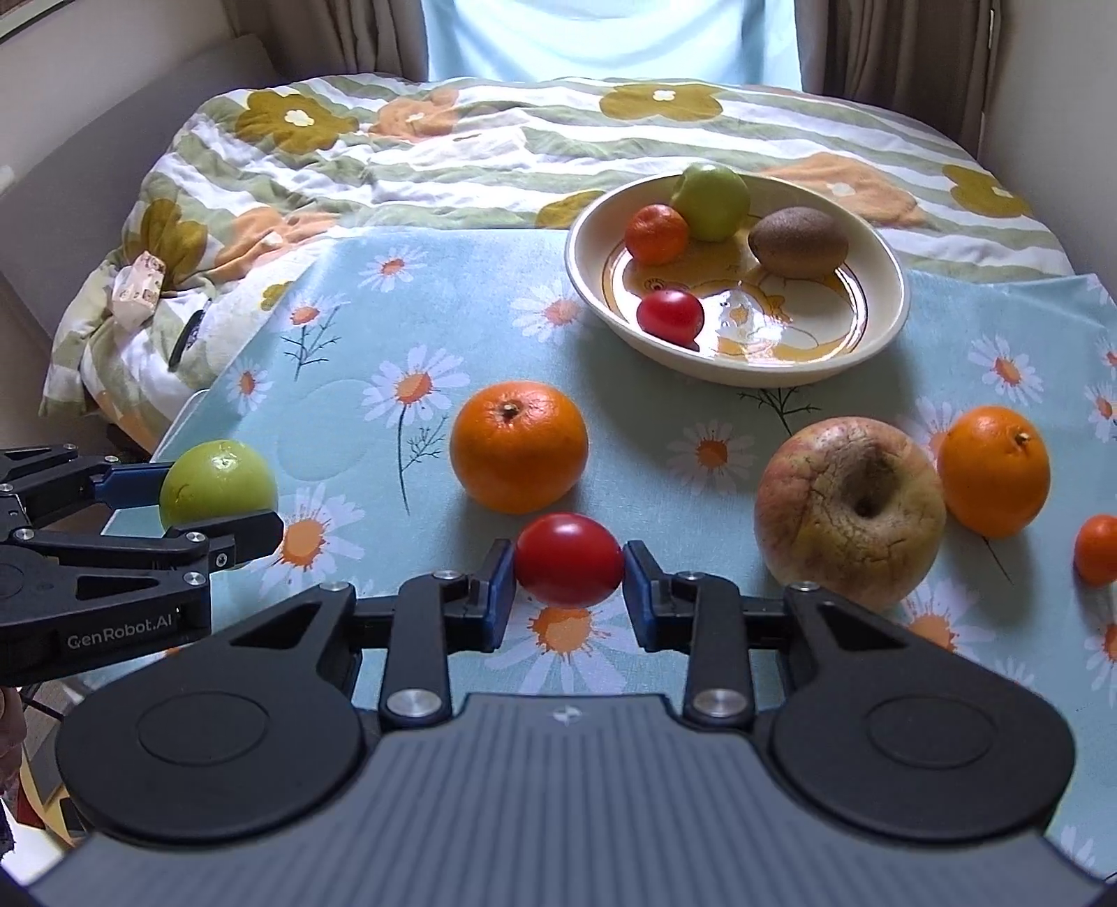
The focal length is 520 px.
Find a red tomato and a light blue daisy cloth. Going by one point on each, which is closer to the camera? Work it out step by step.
Red tomato: at (567, 559), depth ≈ 13.0 cm
Light blue daisy cloth: at (350, 388), depth ≈ 28.3 cm
Comparison: 13.0 < 28.3
Closer: red tomato
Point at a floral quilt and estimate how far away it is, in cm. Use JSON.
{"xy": [269, 174], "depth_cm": 88.3}
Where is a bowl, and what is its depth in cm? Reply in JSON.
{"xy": [773, 332], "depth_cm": 26.2}
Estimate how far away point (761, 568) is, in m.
0.194
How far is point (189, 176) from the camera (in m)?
0.802
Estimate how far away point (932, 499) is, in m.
0.140
